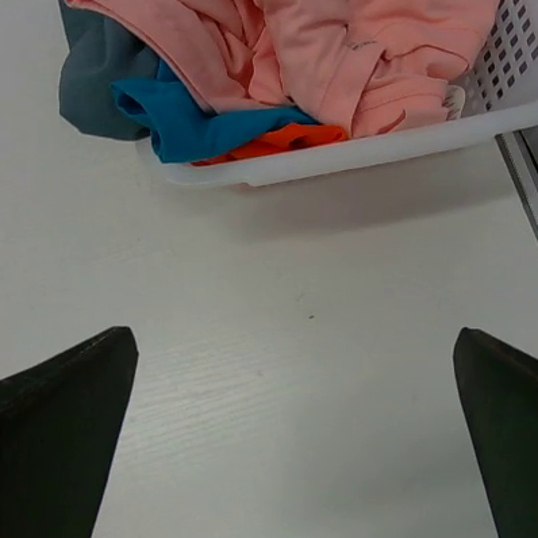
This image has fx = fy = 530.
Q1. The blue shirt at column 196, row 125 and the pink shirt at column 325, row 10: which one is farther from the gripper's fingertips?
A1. pink shirt

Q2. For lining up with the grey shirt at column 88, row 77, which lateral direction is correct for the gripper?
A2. left

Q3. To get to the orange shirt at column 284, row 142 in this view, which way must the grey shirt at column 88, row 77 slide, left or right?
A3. right

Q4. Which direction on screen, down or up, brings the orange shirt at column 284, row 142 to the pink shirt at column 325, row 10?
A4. up

